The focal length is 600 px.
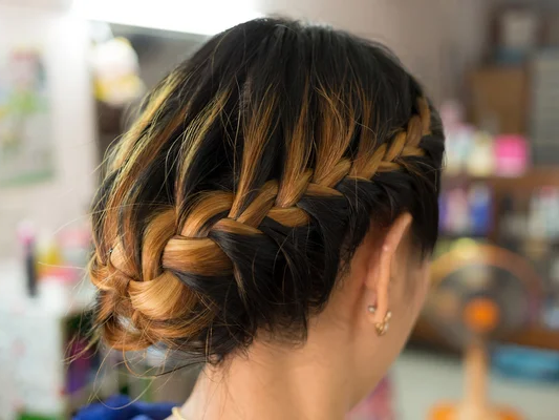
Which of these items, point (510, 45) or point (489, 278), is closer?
point (489, 278)

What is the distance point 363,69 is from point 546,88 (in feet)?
13.1

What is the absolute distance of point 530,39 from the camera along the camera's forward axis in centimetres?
449

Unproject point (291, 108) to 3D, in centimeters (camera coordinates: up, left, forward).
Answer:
(9, -1, 53)

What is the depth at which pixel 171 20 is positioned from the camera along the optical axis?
1.69m

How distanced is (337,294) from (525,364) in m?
2.35

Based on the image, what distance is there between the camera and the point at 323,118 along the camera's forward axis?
0.54m

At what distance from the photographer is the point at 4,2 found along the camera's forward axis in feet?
4.35

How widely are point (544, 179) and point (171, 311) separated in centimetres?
238

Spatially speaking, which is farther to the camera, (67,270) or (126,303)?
(67,270)

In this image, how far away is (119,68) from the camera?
1.58 meters

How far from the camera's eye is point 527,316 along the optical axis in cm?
211

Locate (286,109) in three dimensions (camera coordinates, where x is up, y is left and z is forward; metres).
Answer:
(0.09, -0.01, 0.53)

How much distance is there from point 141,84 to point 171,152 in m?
1.18

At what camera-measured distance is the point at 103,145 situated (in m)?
1.53

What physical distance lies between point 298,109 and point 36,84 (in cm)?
108

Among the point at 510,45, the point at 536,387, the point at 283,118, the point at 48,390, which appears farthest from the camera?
the point at 510,45

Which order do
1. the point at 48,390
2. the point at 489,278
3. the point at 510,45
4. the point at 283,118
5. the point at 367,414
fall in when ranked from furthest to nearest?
the point at 510,45
the point at 489,278
the point at 367,414
the point at 48,390
the point at 283,118

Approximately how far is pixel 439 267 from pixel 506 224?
728 mm

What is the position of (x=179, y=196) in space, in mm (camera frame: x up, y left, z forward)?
(11, 86, 516)

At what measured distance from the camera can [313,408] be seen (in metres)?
0.61

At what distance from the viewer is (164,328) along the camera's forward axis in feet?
1.77

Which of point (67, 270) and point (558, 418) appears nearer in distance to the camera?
point (67, 270)
